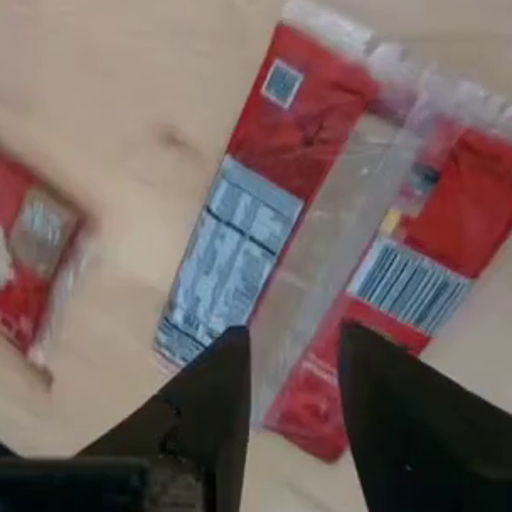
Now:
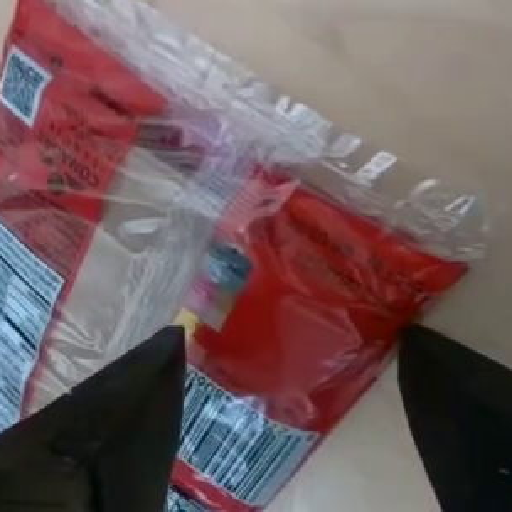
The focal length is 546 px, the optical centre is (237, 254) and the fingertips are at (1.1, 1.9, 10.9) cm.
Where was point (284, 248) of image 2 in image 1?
[460, 163]
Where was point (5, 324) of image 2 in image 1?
[249, 241]
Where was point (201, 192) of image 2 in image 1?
[408, 135]
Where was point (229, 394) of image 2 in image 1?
[422, 258]
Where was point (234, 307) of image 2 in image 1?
[427, 201]
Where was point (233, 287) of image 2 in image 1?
[427, 189]
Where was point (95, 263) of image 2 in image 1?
[329, 188]
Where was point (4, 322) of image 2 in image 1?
[248, 241]
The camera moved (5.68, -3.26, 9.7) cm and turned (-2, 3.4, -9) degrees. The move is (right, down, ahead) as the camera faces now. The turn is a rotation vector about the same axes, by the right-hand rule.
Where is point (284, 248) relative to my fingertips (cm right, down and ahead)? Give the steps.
In image 1: (460, 163)
Lens distortion: small
With the camera's turn undone = (460, 163) rotated by (2, -3.4, 9) degrees = (437, 179)
Parallax in x = 437 - 284 = 153 px
Pixels from centre = 437 - 237 = 200 px
Depth = (focal length × move right - pixels from centre × move ahead) / parallax = (546 × 5.68 - 200 × 9.7) / 153 = (3101.28 - 1940) / 153 = 1161.28 / 153 = 7.6 cm
Right of the camera = (x - centre x) × depth / focal length = (284 - 237) × 7.6 / 546 = 0.7 cm
Down from the camera = (y - centre y) × depth / focal length = (248 - 254) × 7.6 / 546 = -0.1 cm
Offset = (right, down, depth) - fingertips = (0.7, -0.1, 7.6) - (1.1, 1.9, 10.9) = (-0.4, -2.0, -3.3) cm
Between the fingers? no
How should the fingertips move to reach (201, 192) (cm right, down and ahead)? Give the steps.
In image 1: (408, 135)
Lens distortion: small
With the camera's turn undone = (408, 135) rotated by (2, -3.4, 9) degrees = (392, 143)
Parallax in x = 392 - 201 = 191 px
Pixels from centre = 392 - 237 = 155 px
Depth = (focal length × move right - pixels from centre × move ahead) / parallax = (546 × 5.68 - 155 × 9.7) / 191 = (3101.28 - 1503.5) / 191 = 1597.78 / 191 = 8.4 cm
Right of the camera = (x - centre x) × depth / focal length = (201 - 237) × 8.4 / 546 = -0.6 cm
Down from the camera = (y - centre y) × depth / focal length = (192 - 254) × 8.4 / 546 = -1.0 cm
Offset = (right, down, depth) - fingertips = (-0.6, -1.0, 8.4) - (1.1, 1.9, 10.9) = (-1.7, -2.9, -2.5) cm
Between the fingers? no
